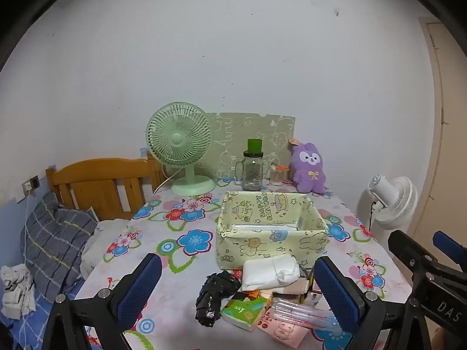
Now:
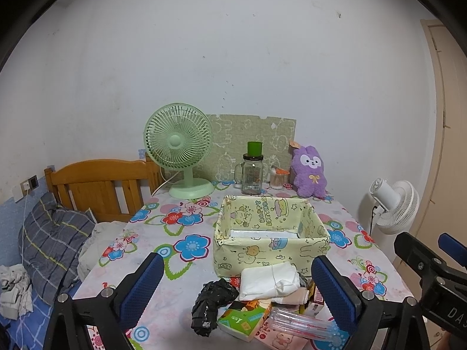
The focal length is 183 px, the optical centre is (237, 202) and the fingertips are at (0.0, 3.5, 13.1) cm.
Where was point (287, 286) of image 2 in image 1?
[288, 275]
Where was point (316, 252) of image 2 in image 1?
[315, 245]
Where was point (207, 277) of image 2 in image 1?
[210, 270]
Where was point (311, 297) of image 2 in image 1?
[310, 287]
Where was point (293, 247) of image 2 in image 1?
[293, 239]
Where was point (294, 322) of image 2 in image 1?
[295, 311]
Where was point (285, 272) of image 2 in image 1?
[285, 263]
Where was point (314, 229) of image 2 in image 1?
[313, 222]
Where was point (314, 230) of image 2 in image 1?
[313, 223]
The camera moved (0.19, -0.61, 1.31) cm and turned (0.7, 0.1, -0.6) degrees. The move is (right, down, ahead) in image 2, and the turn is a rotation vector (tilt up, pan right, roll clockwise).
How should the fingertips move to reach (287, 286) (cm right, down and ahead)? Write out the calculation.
In image 1: (288, 275)
Lens distortion: too large to triangulate
Depth ≈ 23.0 cm
Right of the camera ≈ 7.1 cm
Down from the camera ≈ 11.7 cm
Offset = (right, down, depth) − fingertips = (7.1, 11.7, 23.0) − (0.0, 3.5, 13.1) = (7.1, 8.2, 9.9) cm
Between the fingers? no
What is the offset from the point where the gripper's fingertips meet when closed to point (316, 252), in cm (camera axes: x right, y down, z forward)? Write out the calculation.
In image 1: (315, 245)
Lens distortion: small
With the camera's turn undone = (315, 245) rotated by (-0.7, -0.1, 0.6) degrees = (314, 248)
Parallax in y = 248 − 252 = -4 px, too small to triangulate
Depth ≈ 29.0 cm
Right of the camera ≈ 13.9 cm
Down from the camera ≈ 8.8 cm
Offset = (right, down, depth) − fingertips = (13.9, 8.8, 29.0) − (0.0, 3.5, 13.1) = (13.9, 5.3, 15.9) cm
Between the fingers? no
